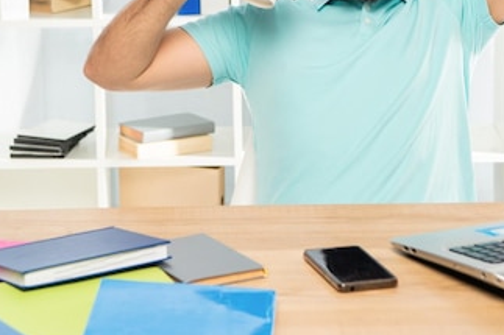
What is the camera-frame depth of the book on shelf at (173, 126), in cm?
374.2
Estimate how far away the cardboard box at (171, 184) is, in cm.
377.9
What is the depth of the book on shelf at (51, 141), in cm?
371.7
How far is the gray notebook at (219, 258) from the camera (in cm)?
165.5
